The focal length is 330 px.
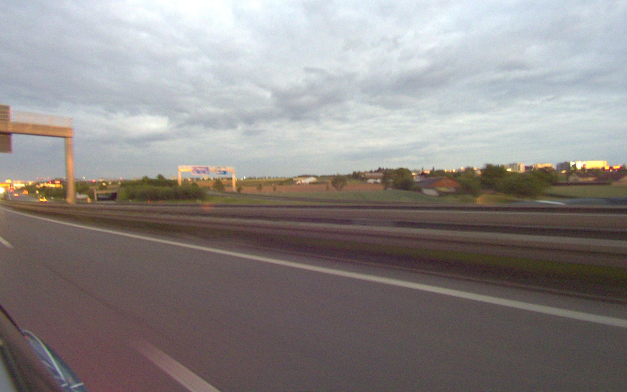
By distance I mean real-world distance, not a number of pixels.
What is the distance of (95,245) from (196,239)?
137 inches

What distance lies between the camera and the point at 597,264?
15.4ft

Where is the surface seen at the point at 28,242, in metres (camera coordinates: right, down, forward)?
(-10.50, 1.72, 12.20)

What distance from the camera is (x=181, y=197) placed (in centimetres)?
7437

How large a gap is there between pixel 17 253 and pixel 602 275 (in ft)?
45.5

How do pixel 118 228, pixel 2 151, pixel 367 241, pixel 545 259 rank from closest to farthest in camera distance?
pixel 545 259, pixel 367 241, pixel 118 228, pixel 2 151

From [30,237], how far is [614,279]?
18.7 m

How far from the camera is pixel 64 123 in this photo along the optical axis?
31.9m

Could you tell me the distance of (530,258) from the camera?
5.22 m

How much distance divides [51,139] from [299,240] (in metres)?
33.7

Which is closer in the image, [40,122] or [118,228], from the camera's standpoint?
[118,228]

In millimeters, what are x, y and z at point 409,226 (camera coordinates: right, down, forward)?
(3045, 918, 9782)

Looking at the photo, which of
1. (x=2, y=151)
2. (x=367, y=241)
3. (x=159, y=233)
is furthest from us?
(x=2, y=151)

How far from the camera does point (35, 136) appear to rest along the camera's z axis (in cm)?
3042

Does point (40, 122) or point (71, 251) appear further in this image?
point (40, 122)

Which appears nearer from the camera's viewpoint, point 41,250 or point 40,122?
point 41,250

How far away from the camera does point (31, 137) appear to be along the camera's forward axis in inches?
1205

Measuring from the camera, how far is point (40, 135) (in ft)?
101

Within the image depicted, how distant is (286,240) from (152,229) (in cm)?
894

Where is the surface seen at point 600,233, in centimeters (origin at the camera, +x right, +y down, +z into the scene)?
(626, 80, 699)

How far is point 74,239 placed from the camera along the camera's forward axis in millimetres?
13216

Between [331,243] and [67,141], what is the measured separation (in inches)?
1341

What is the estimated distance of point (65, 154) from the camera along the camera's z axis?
1281 inches
